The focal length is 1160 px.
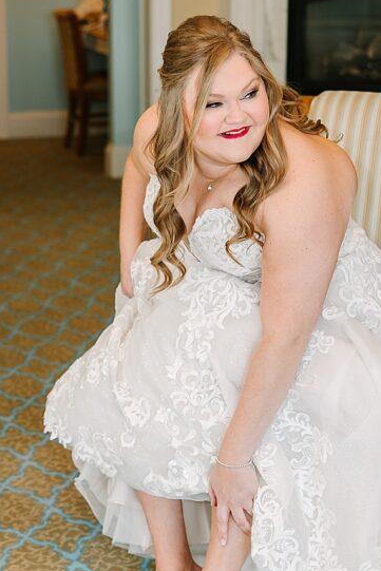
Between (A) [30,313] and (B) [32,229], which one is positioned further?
(B) [32,229]

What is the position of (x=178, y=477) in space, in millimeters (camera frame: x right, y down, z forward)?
(-23, 377, 2279)

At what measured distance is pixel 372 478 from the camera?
2.12 m

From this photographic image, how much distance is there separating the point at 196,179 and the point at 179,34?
306 mm

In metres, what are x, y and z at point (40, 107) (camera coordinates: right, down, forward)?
(-1.08, -1.29, 8.38)

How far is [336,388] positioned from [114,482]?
2.32ft

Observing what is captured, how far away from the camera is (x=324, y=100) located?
315 centimetres

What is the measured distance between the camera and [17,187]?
6.70 meters

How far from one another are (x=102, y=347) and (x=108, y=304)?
2166mm

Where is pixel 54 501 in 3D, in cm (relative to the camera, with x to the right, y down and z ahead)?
(-36, 57, 303)

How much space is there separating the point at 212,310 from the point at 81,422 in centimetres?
37

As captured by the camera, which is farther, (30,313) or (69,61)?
(69,61)

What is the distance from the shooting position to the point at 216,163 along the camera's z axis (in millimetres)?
2239

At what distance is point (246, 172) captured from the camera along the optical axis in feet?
7.12

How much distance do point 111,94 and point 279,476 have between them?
5052 millimetres

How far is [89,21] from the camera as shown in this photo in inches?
308

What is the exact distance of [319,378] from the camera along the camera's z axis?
2.18m

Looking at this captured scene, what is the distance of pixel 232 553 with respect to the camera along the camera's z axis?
87.3 inches

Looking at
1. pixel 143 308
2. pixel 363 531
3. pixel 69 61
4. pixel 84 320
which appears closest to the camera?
pixel 363 531

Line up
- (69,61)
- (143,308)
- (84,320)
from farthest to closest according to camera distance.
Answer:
(69,61) → (84,320) → (143,308)

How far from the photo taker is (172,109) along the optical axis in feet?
7.02

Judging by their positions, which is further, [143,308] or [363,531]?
[143,308]

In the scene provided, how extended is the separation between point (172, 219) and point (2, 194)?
433 cm
